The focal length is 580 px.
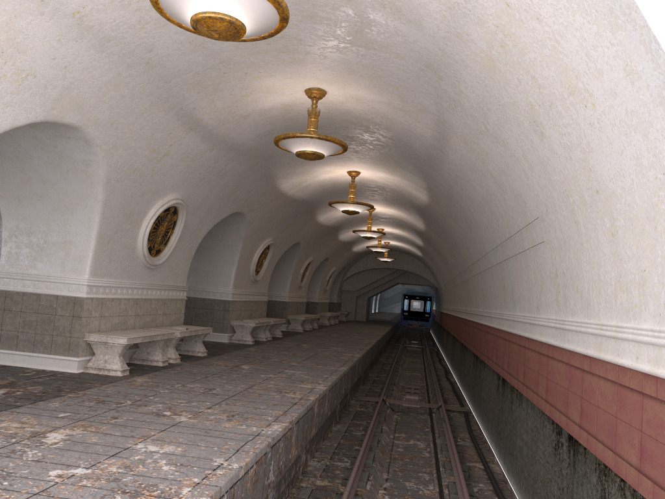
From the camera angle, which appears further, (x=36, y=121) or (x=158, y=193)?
(x=158, y=193)

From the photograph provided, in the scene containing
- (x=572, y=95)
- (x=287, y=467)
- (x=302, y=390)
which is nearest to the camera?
(x=572, y=95)

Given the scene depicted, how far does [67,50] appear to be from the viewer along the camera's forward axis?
209 inches

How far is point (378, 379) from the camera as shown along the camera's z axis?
16.9 m

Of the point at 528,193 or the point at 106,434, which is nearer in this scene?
the point at 106,434

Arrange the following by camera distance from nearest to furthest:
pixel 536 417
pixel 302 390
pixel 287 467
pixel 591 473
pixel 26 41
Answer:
pixel 591 473, pixel 26 41, pixel 287 467, pixel 536 417, pixel 302 390

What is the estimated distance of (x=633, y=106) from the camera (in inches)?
119

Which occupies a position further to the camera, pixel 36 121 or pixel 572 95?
pixel 36 121

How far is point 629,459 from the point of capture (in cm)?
343

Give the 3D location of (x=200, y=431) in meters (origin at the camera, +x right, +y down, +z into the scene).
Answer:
(-1.14, 1.57, 4.99)

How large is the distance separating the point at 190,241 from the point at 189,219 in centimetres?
58

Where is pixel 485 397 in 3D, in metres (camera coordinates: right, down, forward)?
(2.90, 2.80, 10.91)

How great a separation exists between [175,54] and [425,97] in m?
2.82

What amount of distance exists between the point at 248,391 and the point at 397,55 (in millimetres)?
4300

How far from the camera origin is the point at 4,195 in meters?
7.59

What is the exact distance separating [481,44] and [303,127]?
5.15 m

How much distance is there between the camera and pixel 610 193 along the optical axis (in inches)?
145

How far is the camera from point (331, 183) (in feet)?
44.8

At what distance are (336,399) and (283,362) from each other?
1740 mm

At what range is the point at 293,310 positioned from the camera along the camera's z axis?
66.7 ft

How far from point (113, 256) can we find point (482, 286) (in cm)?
687

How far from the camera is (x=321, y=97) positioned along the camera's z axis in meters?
7.80

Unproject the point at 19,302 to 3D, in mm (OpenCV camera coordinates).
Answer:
(-4161, 703, 7647)
